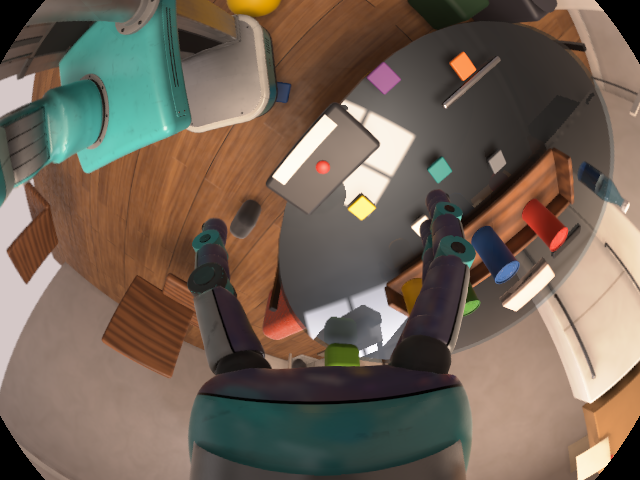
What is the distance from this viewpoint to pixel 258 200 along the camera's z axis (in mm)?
1259

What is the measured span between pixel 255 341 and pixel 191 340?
11.846 ft

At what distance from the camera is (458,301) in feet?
0.172

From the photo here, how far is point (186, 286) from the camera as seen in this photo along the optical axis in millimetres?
1022

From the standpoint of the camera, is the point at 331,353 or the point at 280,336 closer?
the point at 331,353

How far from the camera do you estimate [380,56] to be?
74.7cm

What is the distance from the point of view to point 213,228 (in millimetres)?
108

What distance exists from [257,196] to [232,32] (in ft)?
2.945

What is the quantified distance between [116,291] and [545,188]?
387.5 centimetres

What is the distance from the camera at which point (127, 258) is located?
161.8 cm

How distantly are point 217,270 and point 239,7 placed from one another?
1.035 metres

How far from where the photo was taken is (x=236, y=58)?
1.904ft

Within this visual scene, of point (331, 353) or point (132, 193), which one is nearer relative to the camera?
point (331, 353)

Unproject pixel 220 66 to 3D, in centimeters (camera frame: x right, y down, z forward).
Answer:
(-37.9, -66.1, 59.3)

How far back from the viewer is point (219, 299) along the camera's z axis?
0.070 m

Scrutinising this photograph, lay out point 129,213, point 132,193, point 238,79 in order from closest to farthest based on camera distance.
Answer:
point 238,79 → point 132,193 → point 129,213

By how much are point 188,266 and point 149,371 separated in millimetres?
2157

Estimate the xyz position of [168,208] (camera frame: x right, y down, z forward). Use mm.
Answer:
(-1060, -220, 1277)

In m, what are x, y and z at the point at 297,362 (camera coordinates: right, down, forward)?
(-0.312, 1.699, 2.719)

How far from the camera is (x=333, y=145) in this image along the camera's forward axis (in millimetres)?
309

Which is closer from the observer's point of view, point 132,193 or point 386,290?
point 386,290

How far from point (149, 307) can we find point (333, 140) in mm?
1297

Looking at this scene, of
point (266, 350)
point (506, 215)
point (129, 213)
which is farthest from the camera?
point (266, 350)
